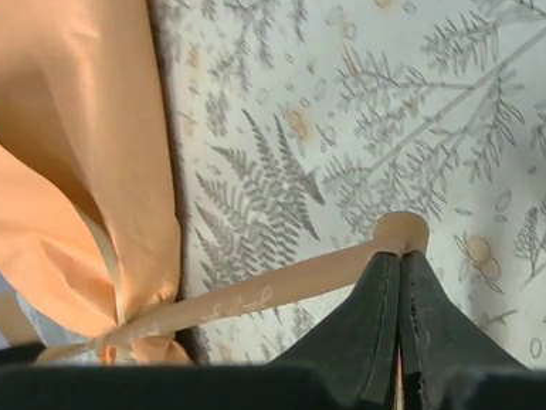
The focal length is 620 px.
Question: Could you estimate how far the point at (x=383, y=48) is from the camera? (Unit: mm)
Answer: ~222 millimeters.

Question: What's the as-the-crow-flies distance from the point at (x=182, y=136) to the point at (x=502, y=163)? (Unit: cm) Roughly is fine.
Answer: ~23 centimeters.

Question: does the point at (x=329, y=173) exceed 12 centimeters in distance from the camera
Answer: Yes.

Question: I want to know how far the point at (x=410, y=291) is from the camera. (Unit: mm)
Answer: ~107 millimeters.

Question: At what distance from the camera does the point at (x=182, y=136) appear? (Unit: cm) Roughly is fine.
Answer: ~38 centimeters.

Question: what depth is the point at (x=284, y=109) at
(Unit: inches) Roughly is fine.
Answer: ~11 inches.

